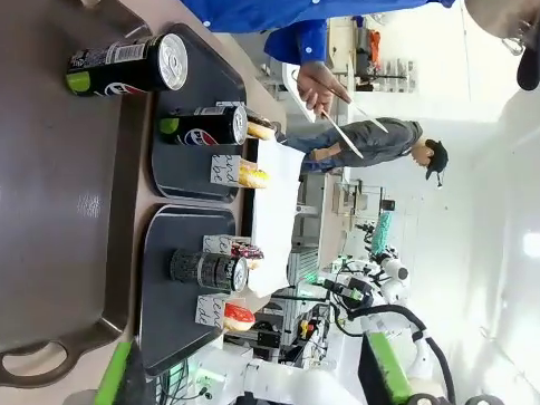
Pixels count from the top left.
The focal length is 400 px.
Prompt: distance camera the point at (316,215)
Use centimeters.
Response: Approximately 227.5 cm

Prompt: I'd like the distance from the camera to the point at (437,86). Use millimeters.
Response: Approximately 3237 mm

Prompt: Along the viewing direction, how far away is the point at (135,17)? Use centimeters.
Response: Approximately 43.1 cm

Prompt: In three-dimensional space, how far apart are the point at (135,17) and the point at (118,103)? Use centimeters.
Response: Approximately 10.8 cm

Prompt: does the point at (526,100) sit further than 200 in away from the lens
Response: No

